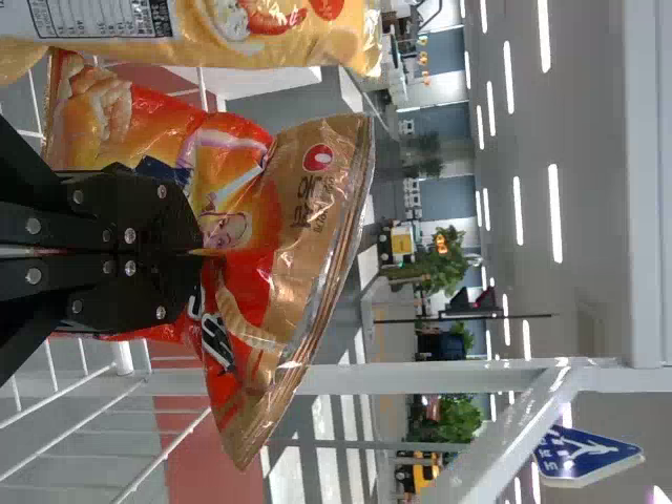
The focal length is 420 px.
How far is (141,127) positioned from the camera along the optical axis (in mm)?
217

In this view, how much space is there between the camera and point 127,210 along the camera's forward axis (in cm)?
13.1

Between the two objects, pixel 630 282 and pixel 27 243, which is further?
pixel 630 282

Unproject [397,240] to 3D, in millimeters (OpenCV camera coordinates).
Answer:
(961, -147, 7045)

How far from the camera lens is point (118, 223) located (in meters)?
0.127

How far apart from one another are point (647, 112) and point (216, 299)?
0.765 feet

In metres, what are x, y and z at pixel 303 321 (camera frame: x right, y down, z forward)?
(-0.015, 0.030, 0.172)

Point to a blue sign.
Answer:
[614, 457]

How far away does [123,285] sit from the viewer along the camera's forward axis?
130mm

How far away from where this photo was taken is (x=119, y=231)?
0.127 meters

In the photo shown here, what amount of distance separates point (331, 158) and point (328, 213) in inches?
1.10

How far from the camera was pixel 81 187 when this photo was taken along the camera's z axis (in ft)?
0.379

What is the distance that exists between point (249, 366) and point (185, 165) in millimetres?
107

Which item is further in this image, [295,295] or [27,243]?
[295,295]

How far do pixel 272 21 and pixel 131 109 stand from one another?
0.298ft

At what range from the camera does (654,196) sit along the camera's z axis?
219 mm

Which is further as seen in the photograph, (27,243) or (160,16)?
(160,16)

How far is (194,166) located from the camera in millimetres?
207
